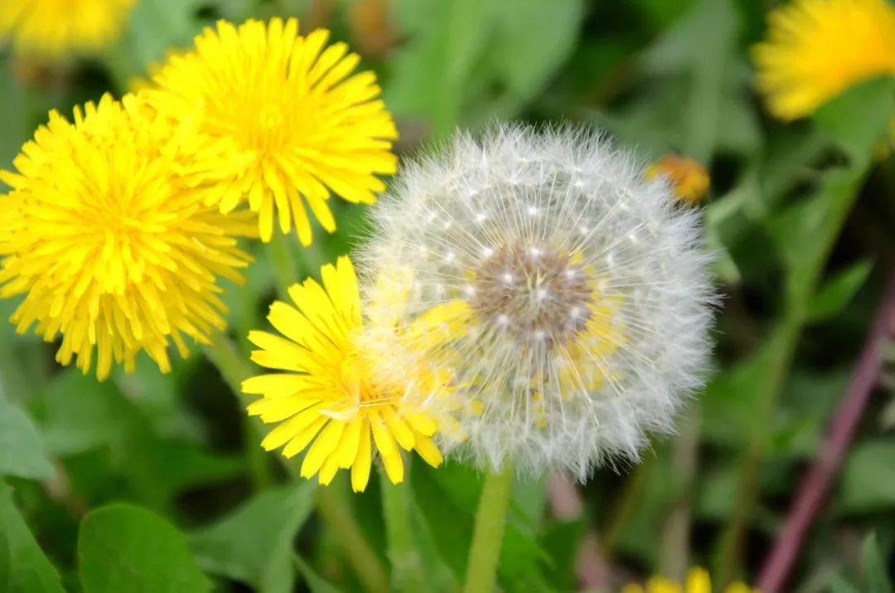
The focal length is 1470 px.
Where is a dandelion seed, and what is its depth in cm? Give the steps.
Position in the image: (552, 294)
Endpoints: (461, 136), (641, 445)
Size in pixels = √((641 - 461)² + (445 - 136)²) = 358 px
True size ≈ 4.7 cm
Distance = focal length · true size / size in pixels = 1470 · 4.7 / 358 = 19.3 cm
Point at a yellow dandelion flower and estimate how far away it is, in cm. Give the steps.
Position in the image: (281, 121)
Endpoints: (188, 53), (379, 191)
Size in pixels = √((379 - 188)² + (191 - 53)²) = 236 px
True size ≈ 3.3 cm
Distance = focal length · true size / size in pixels = 1470 · 3.3 / 236 = 20.6 cm
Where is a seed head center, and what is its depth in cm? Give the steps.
Position in the image: (533, 293)
Endpoints: (473, 279), (589, 308)
Size in pixels = √((589 - 473)² + (308 - 279)²) = 120 px
True size ≈ 1.5 cm
Distance = focal length · true size / size in pixels = 1470 · 1.5 / 120 = 18.4 cm
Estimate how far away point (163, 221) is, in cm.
19.6
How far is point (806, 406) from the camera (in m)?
0.290
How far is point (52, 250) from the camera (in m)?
0.196
